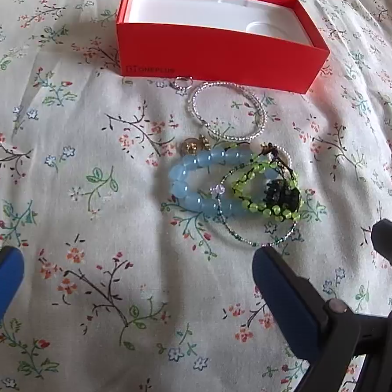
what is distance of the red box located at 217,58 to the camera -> Approx. 20.0 centimeters.
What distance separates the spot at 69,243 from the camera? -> Approx. 15.4 centimeters.
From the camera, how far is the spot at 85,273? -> Approx. 14.8 centimeters.
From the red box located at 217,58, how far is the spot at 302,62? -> Approx. 7.6 centimeters.
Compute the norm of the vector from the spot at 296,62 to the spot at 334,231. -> Approx. 14.0 centimeters.
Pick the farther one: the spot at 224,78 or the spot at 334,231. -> The spot at 224,78.
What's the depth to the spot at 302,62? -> Approx. 20.2 centimeters.
